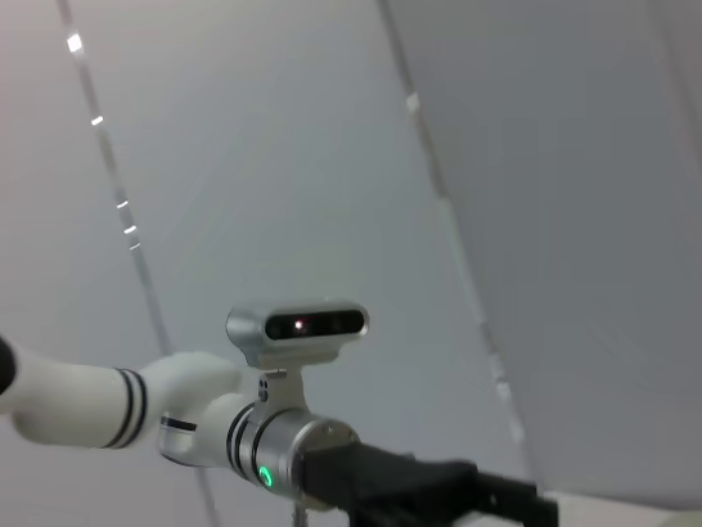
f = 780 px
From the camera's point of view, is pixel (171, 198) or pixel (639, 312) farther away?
pixel (171, 198)
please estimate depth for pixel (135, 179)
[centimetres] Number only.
94.0
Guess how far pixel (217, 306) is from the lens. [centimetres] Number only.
94.9
